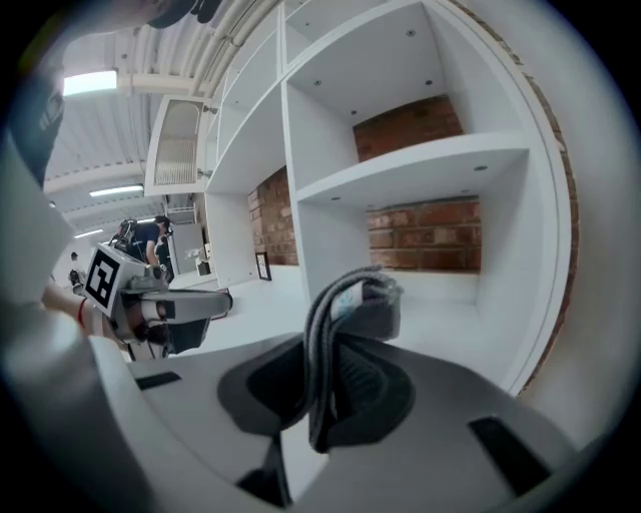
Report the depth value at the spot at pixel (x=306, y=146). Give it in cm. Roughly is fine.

~22 centimeters

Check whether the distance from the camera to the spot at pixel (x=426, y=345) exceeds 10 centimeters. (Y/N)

Y

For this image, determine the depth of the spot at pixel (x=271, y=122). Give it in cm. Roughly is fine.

~30 centimeters

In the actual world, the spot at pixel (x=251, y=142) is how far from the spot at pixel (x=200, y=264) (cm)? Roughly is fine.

~144 centimeters

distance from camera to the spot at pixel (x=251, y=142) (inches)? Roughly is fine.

~15 inches

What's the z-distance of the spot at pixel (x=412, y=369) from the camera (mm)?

~51 millimeters

